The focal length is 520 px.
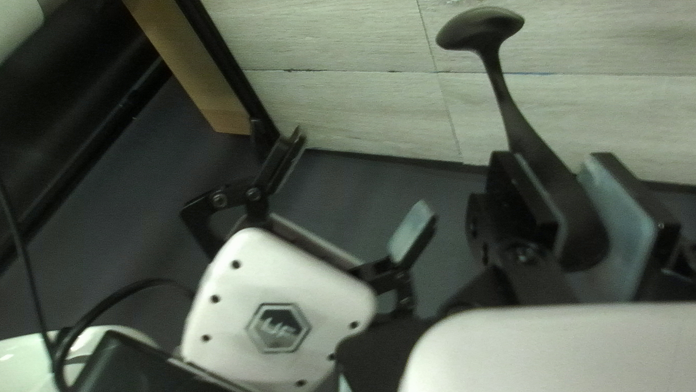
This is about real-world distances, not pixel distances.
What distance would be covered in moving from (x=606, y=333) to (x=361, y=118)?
66.5 centimetres

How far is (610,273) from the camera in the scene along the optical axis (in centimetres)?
13.5

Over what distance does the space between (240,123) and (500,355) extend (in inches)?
33.08

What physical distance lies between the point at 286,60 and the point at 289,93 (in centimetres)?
6.3

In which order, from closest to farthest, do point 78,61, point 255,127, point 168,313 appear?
point 168,313 < point 255,127 < point 78,61

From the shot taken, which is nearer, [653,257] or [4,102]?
[653,257]

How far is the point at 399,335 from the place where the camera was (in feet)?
0.344

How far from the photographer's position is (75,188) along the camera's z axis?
983 mm

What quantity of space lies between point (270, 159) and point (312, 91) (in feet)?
1.411

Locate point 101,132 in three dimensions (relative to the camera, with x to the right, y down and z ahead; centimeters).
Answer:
(-47.8, -12.2, 100.8)

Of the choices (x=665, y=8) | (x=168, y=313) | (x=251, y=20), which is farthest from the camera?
(x=168, y=313)

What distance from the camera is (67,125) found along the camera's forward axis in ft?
3.148

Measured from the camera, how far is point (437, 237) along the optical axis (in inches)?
29.18

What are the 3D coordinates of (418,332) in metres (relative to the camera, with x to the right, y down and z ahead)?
(0.013, 0.026, 0.100)

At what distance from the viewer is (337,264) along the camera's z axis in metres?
0.346

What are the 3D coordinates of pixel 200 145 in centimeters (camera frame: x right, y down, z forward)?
(-27.5, -9.4, 97.4)

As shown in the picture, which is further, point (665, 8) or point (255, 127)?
point (255, 127)

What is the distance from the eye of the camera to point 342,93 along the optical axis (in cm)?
70.3

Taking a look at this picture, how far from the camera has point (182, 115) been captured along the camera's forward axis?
1037 millimetres

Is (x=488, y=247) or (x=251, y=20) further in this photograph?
(x=251, y=20)

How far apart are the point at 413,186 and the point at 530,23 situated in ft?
1.125

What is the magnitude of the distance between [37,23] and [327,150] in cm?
43.0

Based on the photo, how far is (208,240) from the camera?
329 mm
